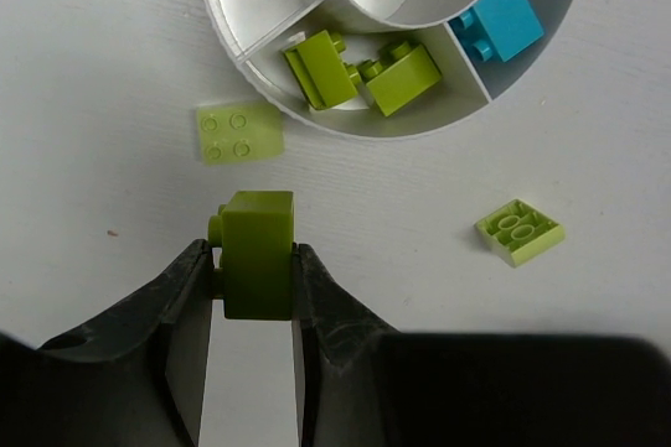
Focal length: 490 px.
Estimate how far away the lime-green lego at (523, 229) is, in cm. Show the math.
Real size ≈ 3.5 cm
Edge pixels: (492, 248), (545, 216)
Apparent size = √((545 − 492)² + (248 − 216)²) = 62 px
Depth = focal length × real size ÷ apparent size = 490 × 3.5 ÷ 62 = 27.7 cm
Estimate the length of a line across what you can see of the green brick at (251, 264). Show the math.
Real size ≈ 4.2 cm
Edge pixels: (251, 191), (251, 318)
Apparent size = 318 − 191 = 127 px
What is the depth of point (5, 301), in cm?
32.1
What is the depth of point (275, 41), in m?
0.232
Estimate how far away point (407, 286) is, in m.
0.328
